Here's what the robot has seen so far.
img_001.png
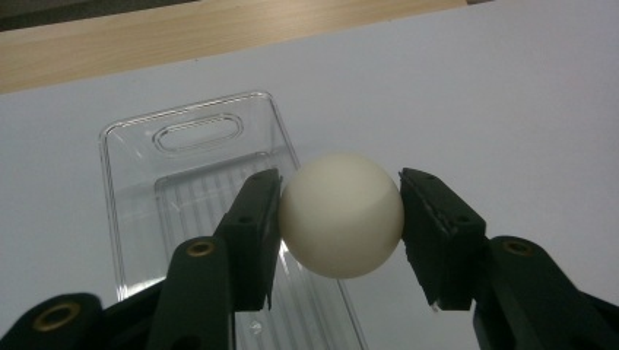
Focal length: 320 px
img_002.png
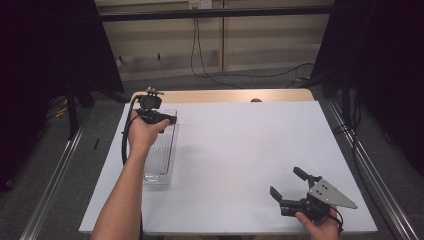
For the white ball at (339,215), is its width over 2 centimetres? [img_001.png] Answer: Yes
